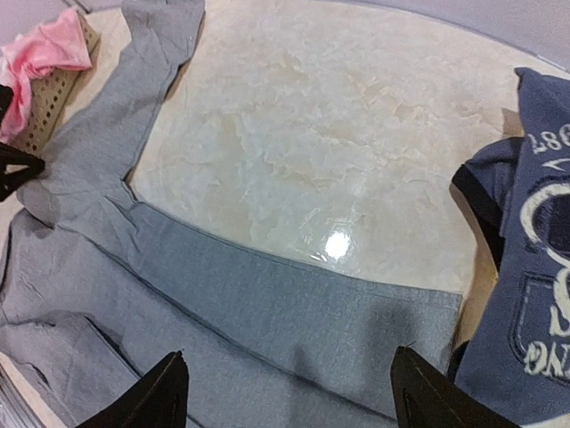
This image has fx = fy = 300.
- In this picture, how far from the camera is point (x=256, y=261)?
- 261 millimeters
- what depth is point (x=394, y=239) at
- 238 millimeters
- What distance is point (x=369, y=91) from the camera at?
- 274 millimeters
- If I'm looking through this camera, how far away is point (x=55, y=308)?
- 297 millimeters
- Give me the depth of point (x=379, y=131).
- 262 millimeters
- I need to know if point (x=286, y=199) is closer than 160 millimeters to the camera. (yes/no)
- no
